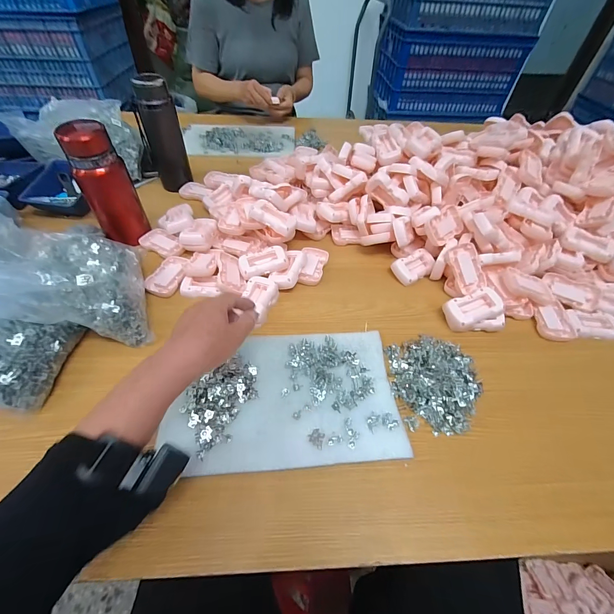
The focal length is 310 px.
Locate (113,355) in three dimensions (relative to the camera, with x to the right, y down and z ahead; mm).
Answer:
(-311, 78, 493)

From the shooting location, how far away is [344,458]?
1.219 feet

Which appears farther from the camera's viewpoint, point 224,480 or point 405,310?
point 405,310

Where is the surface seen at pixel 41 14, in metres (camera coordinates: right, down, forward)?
(-1.495, -1.650, 1.733)

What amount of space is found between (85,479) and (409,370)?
38.8cm

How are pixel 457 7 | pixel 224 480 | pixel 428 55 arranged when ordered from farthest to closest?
1. pixel 428 55
2. pixel 457 7
3. pixel 224 480

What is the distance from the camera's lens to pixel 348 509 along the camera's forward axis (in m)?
0.345

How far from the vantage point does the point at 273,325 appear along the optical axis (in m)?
0.510

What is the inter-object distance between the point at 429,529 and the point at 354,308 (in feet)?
1.041

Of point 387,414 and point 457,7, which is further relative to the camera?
point 457,7

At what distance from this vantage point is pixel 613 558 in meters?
0.815

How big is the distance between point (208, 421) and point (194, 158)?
0.764m

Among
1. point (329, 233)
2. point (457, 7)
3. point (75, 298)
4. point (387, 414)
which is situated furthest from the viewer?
point (457, 7)

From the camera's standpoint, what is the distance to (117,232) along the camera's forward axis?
1.980 feet

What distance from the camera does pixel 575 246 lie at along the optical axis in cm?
59.1

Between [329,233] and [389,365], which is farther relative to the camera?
[329,233]

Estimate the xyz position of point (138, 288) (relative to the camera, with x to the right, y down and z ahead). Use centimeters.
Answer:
(-26.2, -2.9, 47.8)

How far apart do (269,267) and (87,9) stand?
2.448 metres

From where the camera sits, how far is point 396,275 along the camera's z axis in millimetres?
582

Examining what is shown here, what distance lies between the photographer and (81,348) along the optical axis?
0.461 meters

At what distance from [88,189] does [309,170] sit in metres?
0.453

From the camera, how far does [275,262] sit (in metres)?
0.550

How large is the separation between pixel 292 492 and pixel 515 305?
475mm
